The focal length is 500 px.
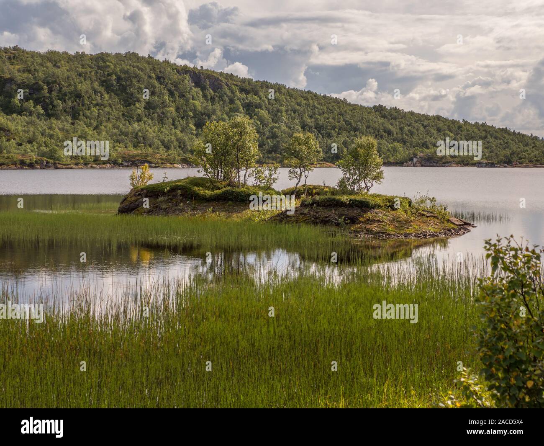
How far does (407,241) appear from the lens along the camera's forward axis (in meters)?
26.1

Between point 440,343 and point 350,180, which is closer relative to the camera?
point 440,343

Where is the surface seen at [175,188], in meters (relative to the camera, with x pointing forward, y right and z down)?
(35.19, -6.80, -2.42)

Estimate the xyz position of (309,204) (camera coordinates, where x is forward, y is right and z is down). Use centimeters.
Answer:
(3041, 231, -115)

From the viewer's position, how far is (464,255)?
2114 centimetres

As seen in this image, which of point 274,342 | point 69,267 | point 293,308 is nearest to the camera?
point 274,342

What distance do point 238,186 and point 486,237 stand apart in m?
17.0

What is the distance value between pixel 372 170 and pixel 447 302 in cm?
2363

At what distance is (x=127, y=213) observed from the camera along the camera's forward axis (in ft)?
114

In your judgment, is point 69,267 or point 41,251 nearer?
point 69,267

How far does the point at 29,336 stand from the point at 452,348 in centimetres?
771

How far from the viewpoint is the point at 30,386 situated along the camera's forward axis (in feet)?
23.3

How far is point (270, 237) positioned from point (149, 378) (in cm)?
1714

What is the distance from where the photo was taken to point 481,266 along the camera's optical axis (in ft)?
56.2

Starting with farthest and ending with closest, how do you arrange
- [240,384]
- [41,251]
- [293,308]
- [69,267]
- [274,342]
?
[41,251] → [69,267] → [293,308] → [274,342] → [240,384]

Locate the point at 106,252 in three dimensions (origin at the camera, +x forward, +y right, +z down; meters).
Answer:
(21.20, -7.03, 1.24)

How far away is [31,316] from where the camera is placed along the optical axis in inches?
397

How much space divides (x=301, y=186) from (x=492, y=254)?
34259mm

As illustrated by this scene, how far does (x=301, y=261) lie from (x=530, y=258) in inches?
579

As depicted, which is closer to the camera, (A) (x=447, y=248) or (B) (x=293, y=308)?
(B) (x=293, y=308)

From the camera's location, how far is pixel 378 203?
94.8 ft

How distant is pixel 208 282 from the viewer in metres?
14.9

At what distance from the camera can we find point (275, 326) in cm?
995
